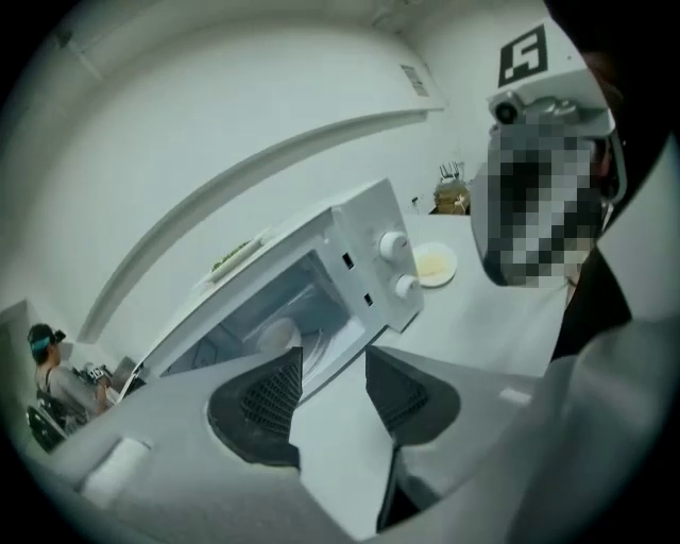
Tell me the distance from the viewpoint to the surface at [459, 278].
1. 58.2 inches
2. 26.9 inches
3. 126.0 inches
4. 12.4 inches
Answer: 4
What depth does the camera see the surface at [350, 381] at?
1. 22.6 inches
2. 10.3 inches
3. 4.7 inches
Answer: 2
From the camera's point of view, is the surface at [393, 151] or the surface at [340, 164] farther away?
1. the surface at [340, 164]
2. the surface at [393, 151]
Answer: 2
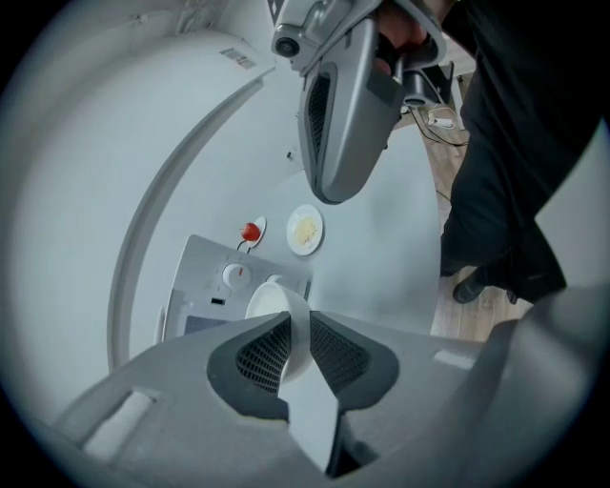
Tell me the distance from the viewpoint to the surface at [372, 174].
1. 17.7 inches
2. 12.4 inches
Answer: 2
What depth does the camera see the surface at [178, 317] at?
1. 16.3 inches
2. 4.1 inches
3. 10.3 inches
4. 6.5 inches
Answer: 4
From the camera's point of view, is the surface at [383, 362] or the surface at [294, 154] farther away?
1. the surface at [294, 154]
2. the surface at [383, 362]
Answer: 1
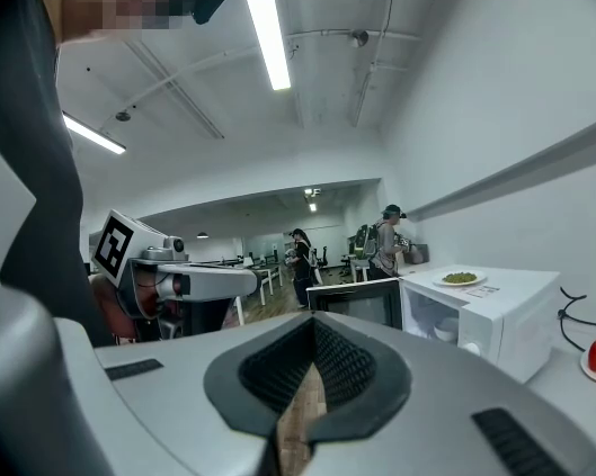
Tell me the distance from the viewpoint to the surface at [314, 144].
1. 159.3 inches
2. 109.2 inches
Answer: 2
What depth does the camera see the surface at [428, 91] at?
1. 42.9 inches
2. 10.2 inches
3. 20.9 inches
Answer: 1
From the camera's point of view, is the surface at [352, 313] or the surface at [246, 156] farther away?
1. the surface at [246, 156]
2. the surface at [352, 313]
Answer: 1
